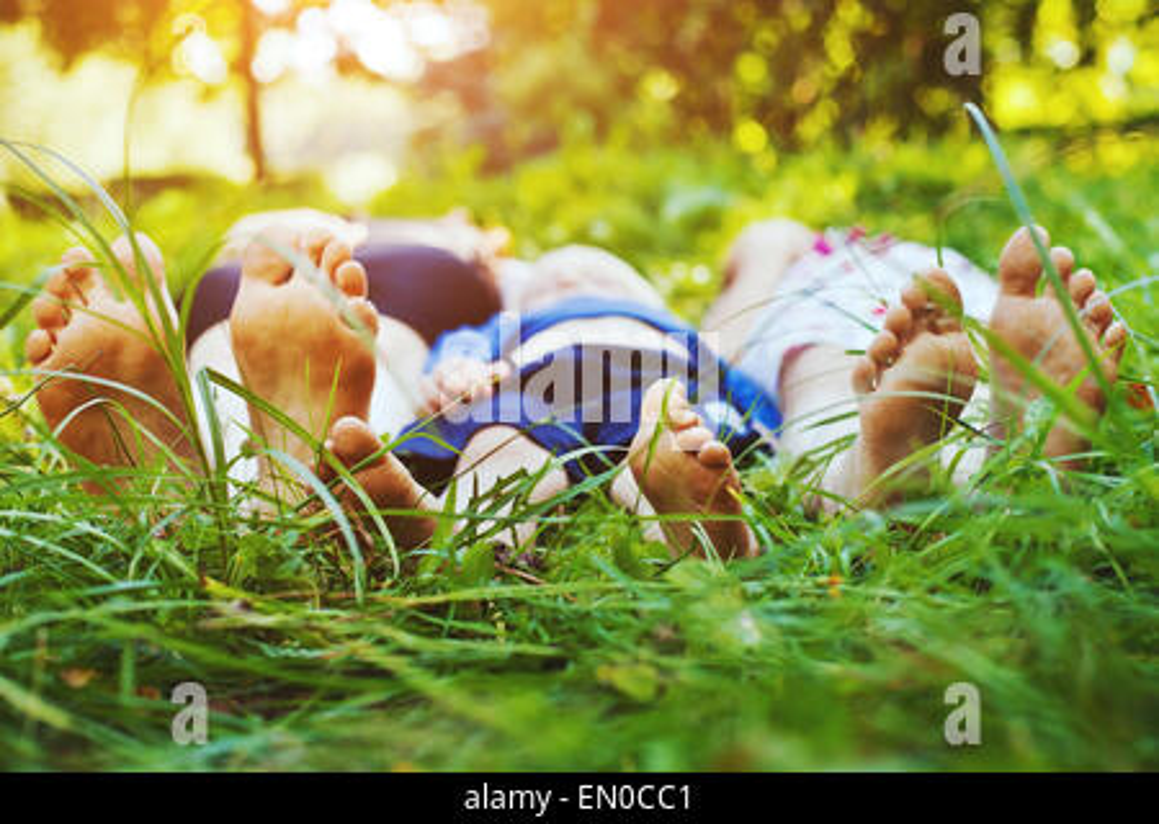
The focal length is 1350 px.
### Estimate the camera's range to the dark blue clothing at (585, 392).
approximately 4.3 feet

